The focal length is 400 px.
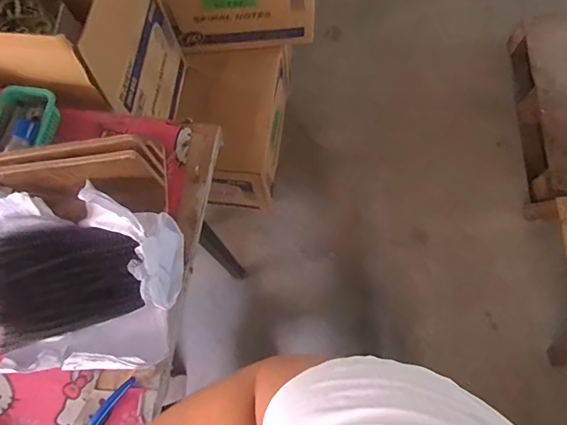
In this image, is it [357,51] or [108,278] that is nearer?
[108,278]

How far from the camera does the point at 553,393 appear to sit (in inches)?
46.85

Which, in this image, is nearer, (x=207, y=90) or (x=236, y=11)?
(x=236, y=11)

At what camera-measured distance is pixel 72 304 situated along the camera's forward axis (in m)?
0.558

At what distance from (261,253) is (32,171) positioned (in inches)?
35.70

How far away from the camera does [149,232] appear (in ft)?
1.815

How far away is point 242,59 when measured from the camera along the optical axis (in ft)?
3.628

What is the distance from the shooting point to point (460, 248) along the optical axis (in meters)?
1.305

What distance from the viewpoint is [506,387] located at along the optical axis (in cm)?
125.4

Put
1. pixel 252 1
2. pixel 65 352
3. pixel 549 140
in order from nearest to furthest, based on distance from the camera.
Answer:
pixel 65 352
pixel 252 1
pixel 549 140

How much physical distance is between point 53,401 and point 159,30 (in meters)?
0.758

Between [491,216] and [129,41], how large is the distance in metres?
1.175

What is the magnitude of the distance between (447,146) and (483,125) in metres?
0.155

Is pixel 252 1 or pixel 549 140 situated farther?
pixel 549 140

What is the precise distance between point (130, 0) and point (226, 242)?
2.599ft

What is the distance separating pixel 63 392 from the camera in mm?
550

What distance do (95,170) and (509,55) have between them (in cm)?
154.0

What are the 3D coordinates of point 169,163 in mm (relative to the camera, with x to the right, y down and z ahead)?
(-185, -79, 662)

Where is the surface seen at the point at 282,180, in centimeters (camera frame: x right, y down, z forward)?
(-0.1, -11.5, 145.9)

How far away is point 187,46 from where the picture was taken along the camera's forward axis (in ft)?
3.520

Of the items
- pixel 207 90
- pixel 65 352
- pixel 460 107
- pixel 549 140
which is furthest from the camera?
pixel 460 107

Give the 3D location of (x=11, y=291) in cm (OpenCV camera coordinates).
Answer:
(-36.8, 10.7, 56.1)

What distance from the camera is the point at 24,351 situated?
547 mm
